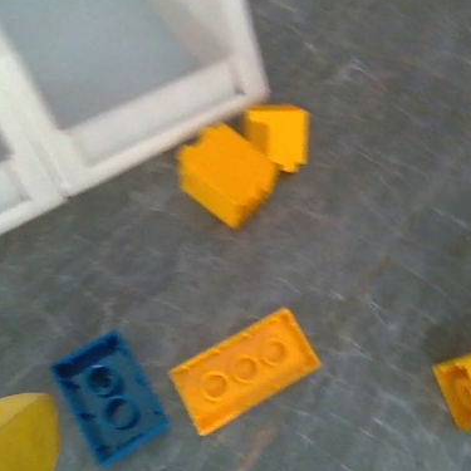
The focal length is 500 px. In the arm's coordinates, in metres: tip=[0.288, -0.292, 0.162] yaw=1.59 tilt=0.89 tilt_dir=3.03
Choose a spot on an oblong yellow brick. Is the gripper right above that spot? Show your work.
Oblong yellow brick: at (244, 369)
Where the gripper would land: (214, 444)
Error right in the image ≈ 0.012 m
Error up in the image ≈ 0.032 m
Image right, in the arm's axes = (cos(yaw), sin(yaw)) = (cos(1.59), sin(1.59)) = (-0.019, 1.000)
Image up, in the arm's axes = (-sin(yaw), cos(yaw)) = (-1.000, -0.019)
Move = error right × image right + error up × image up = 0.012 × (-0.019, 1.000) + 0.032 × (-1.000, -0.019) = (-0.032, 0.011) m
Goal = tip + move = (0.288, -0.292) + (-0.032, 0.011) = (0.256, -0.281) m
Distance to move = √((-0.032)² + 0.011²) = 0.034 m
Lined up (within 0.02 m)? 0.034 ≥ 0.02, so no
